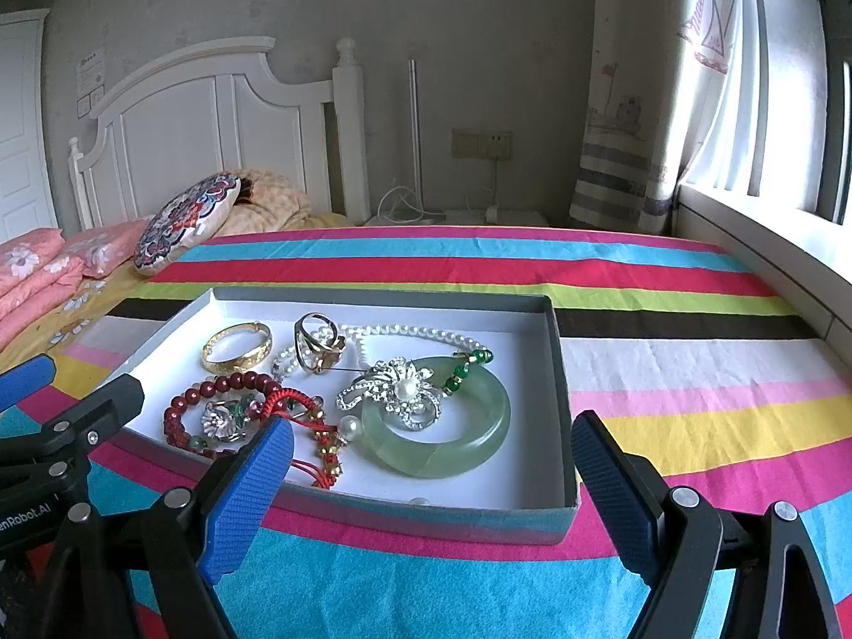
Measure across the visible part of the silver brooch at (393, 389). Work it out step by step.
Physical size: about 4.7 cm
Opposite edges: (355, 379), (440, 403)
Size in pixels = sqrt((440 - 355)^2 + (403 - 379)^2) = 88 px
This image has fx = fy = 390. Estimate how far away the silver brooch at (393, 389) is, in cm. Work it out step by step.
Distance from the camera = focal length * physical size / size in pixels = 390 * 4.7 / 88 = 20.8 cm
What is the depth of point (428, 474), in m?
0.17
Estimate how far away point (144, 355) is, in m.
0.24
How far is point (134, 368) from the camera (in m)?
0.23
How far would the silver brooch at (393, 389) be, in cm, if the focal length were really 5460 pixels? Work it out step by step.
Distance from the camera = focal length * physical size / size in pixels = 5460 * 4.7 / 88 = 291.6 cm
